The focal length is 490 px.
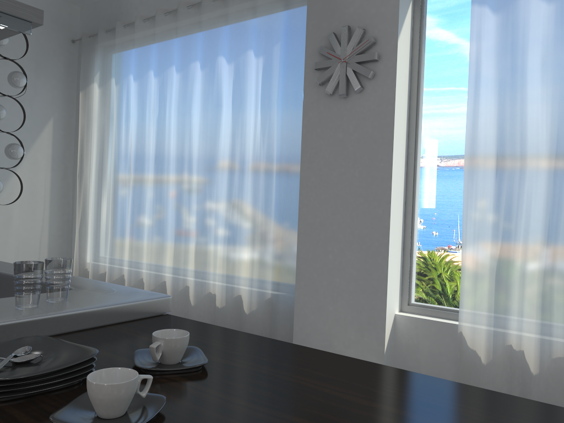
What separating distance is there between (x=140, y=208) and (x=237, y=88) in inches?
65.5

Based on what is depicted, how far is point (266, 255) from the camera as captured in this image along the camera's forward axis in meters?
4.04

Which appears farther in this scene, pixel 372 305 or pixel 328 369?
pixel 372 305

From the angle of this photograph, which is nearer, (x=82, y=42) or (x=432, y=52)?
(x=432, y=52)

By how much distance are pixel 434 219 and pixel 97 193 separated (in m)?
3.67

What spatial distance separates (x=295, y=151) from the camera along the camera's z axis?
3.85 metres

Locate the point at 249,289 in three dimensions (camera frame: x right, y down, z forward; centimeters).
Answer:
(-27, 65, 405)

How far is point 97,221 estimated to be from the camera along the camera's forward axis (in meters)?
5.36

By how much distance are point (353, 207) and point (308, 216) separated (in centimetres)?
38

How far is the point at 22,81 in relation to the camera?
4593mm

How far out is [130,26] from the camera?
5172mm

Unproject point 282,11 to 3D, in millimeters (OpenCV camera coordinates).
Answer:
(7, -1643, 4008)

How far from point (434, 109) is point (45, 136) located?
169 inches

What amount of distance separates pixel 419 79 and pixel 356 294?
1.59m

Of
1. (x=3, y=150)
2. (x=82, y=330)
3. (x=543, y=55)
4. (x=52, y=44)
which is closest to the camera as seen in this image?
(x=82, y=330)

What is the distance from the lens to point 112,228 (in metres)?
5.17

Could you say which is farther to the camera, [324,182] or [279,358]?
[324,182]

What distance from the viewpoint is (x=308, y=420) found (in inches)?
31.2

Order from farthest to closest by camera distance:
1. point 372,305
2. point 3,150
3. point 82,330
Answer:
point 3,150
point 372,305
point 82,330

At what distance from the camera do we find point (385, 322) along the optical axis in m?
3.30

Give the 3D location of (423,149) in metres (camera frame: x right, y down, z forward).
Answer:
(1.00, -0.44, 3.46)

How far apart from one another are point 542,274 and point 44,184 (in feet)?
16.6

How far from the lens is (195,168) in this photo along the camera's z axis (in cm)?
446
